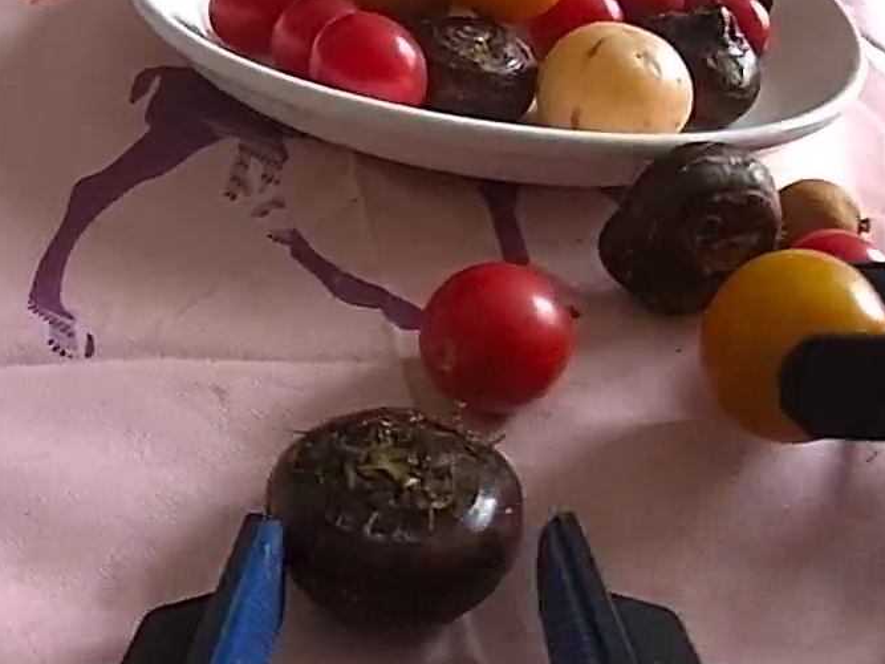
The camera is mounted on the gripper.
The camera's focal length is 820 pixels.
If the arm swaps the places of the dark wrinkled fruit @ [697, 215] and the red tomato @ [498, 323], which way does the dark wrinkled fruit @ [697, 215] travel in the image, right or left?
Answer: left
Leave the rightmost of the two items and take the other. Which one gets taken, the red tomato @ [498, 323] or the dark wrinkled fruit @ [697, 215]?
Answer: the red tomato
